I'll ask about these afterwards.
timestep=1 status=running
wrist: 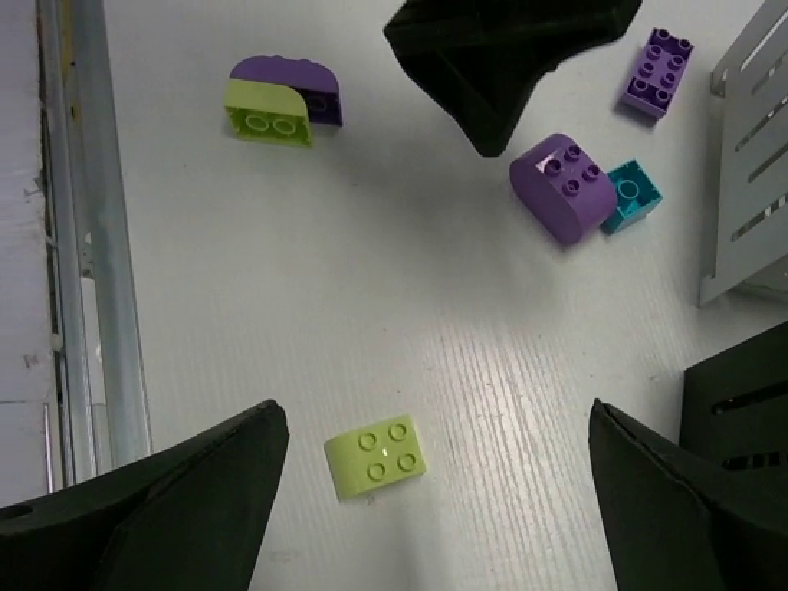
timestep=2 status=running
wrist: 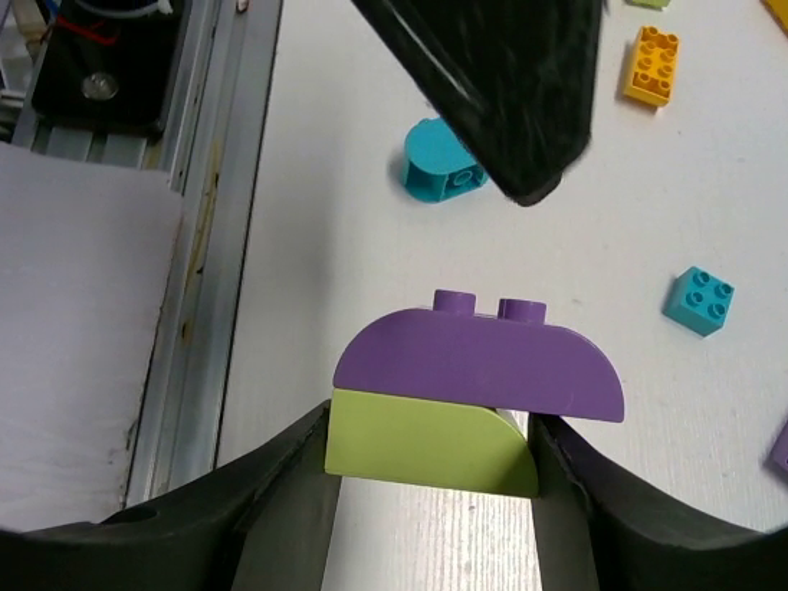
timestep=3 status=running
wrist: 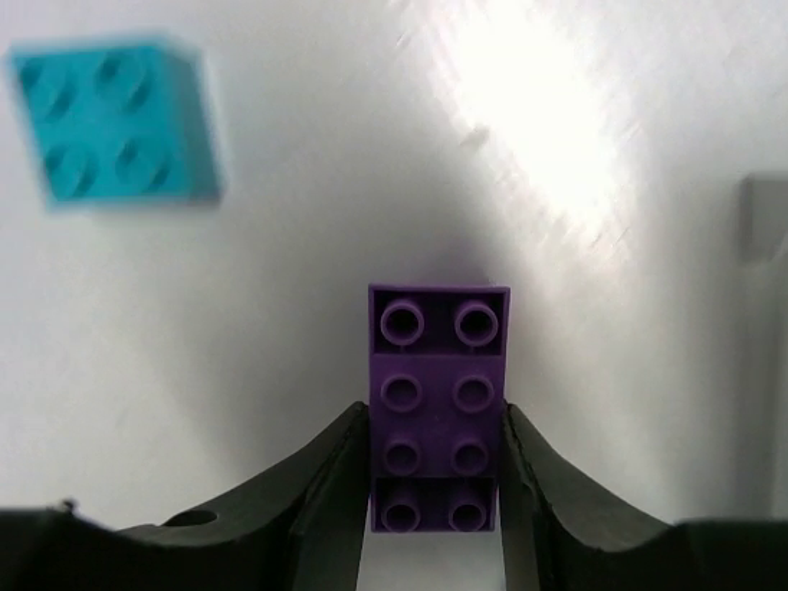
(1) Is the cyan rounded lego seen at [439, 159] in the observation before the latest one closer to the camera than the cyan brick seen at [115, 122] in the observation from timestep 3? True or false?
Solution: False.
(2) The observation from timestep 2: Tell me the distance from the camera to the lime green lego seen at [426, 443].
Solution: About 12.1 centimetres.
